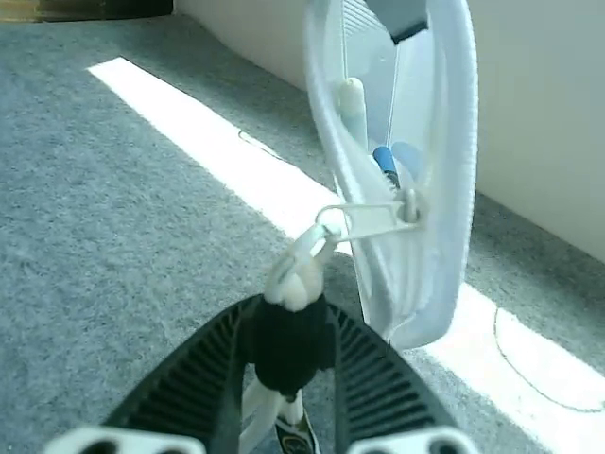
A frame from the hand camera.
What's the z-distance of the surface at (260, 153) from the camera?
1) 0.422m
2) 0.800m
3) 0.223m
1)
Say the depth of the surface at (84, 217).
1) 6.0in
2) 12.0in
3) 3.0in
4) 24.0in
2)
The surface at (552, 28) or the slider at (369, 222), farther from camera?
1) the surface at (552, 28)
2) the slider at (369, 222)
1)
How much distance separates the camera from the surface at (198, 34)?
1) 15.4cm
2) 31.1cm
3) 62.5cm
3)
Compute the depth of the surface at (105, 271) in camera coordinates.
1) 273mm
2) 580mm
1)
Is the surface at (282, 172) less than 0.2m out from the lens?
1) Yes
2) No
2)
